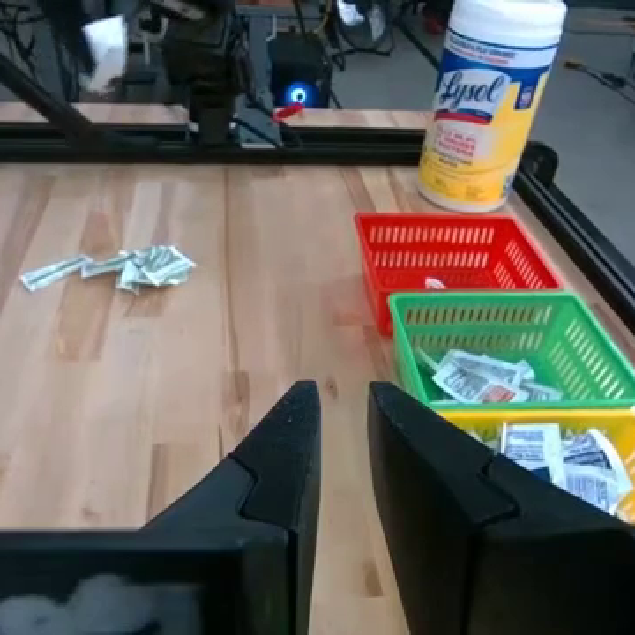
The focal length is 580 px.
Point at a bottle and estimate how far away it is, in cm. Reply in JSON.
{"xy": [503, 32], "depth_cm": 52.7}
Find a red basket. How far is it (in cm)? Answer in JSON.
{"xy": [471, 253], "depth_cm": 54.4}
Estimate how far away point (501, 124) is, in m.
0.578
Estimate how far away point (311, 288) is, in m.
0.521
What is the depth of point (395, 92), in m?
3.190
